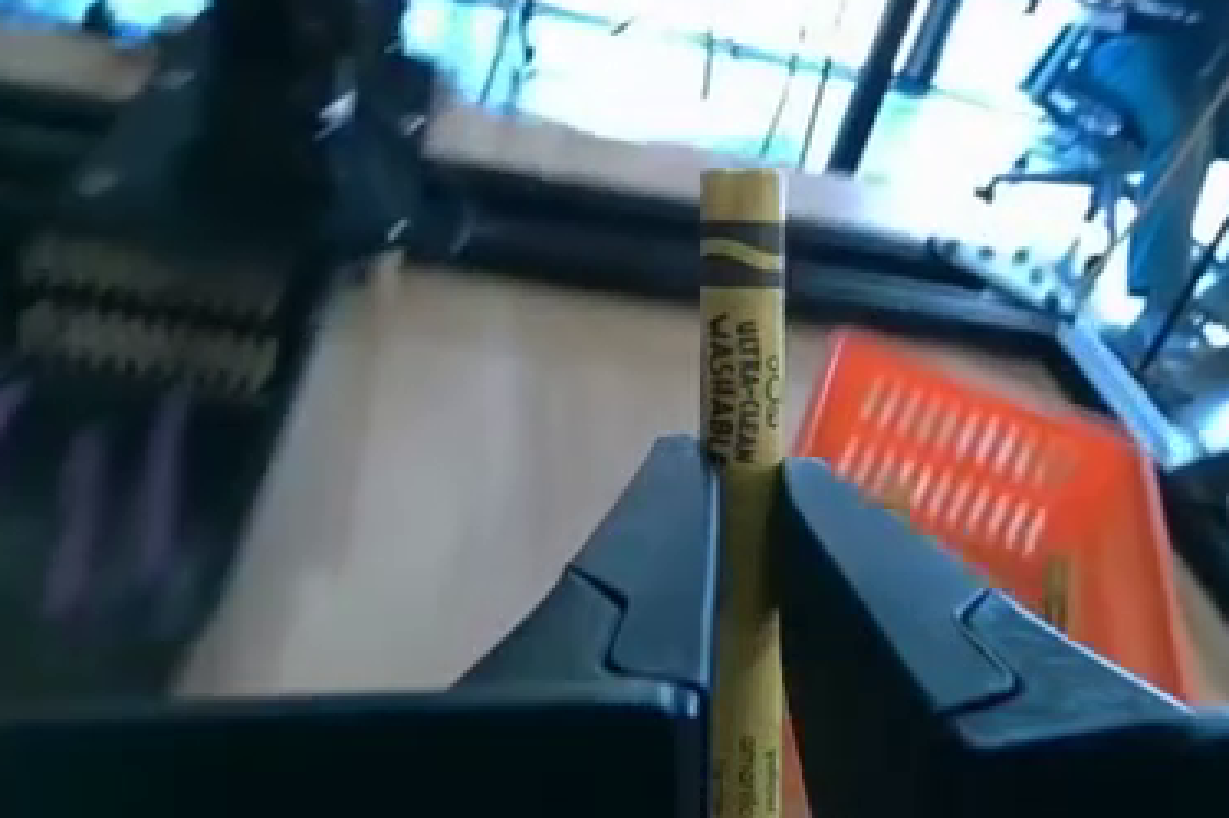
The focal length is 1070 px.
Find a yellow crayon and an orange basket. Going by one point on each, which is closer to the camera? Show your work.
Yellow crayon: pixel (737, 192), depth ≈ 9.9 cm
Orange basket: pixel (1023, 481), depth ≈ 37.4 cm
Depths: 9.9 < 37.4
Answer: yellow crayon
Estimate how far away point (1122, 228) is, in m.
2.690
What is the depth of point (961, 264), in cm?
53.9
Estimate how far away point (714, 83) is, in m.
3.266
